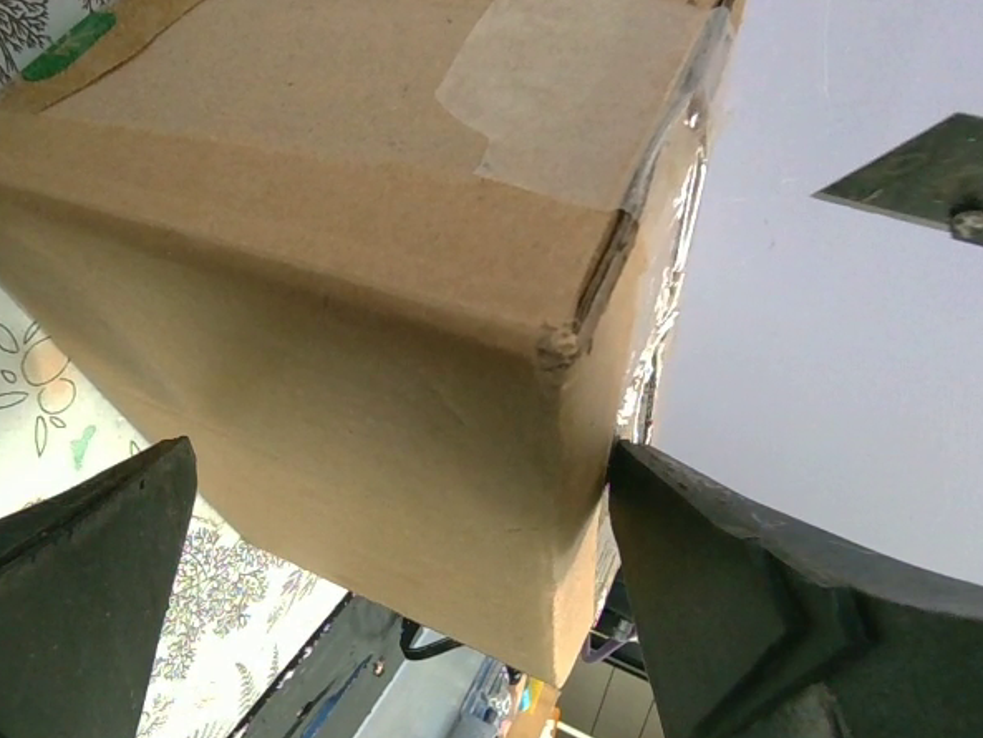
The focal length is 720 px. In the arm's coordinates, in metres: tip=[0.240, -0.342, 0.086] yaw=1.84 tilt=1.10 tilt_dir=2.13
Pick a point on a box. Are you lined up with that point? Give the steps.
Box: pixel (304, 188)
Spot straight below the gripper: (402, 458)
Error right in the picture ≈ -0.022 m
Error up in the picture ≈ 0.065 m
Picture right, in the arm's axes = (cos(yaw), sin(yaw)) = (cos(1.84), sin(1.84)) = (-0.266, 0.964)
Picture up, in the arm's axes = (-sin(yaw), cos(yaw)) = (-0.964, -0.266)
Move = error right · picture right + error up · picture up = -0.022 · (-0.266, 0.964) + 0.065 · (-0.964, -0.266) = (-0.057, -0.038) m
Target = tip + move = (0.240, -0.342) + (-0.057, -0.038) = (0.183, -0.380) m
Distance to move = √((-0.057)² + (-0.038)²) = 0.069 m
Lined up (within 0.02 m)? 0.069 ≥ 0.02, so no
